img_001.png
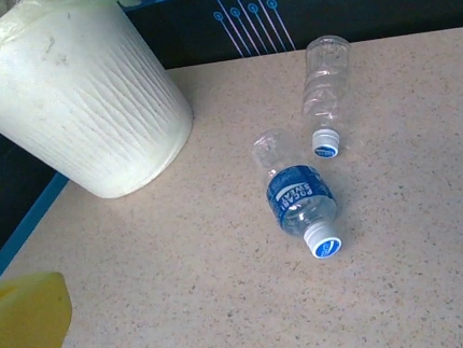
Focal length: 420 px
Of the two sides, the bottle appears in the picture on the right.
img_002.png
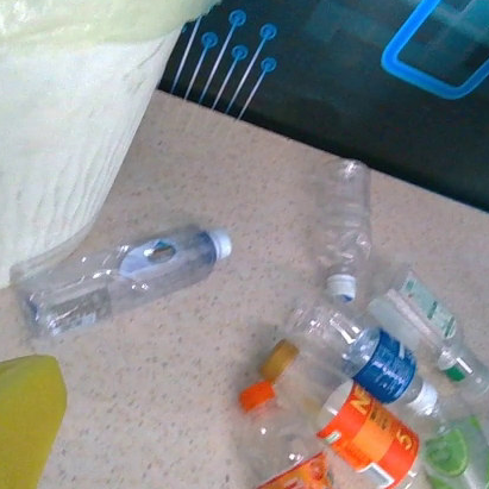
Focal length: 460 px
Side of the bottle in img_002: left.
